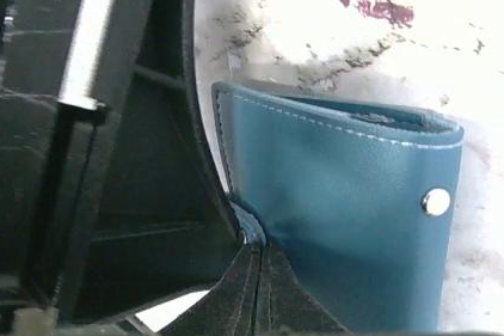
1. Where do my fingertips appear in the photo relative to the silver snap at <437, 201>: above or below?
below
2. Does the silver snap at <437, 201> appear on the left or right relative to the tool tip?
right
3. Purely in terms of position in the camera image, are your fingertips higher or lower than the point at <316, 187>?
lower
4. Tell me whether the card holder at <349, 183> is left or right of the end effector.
right
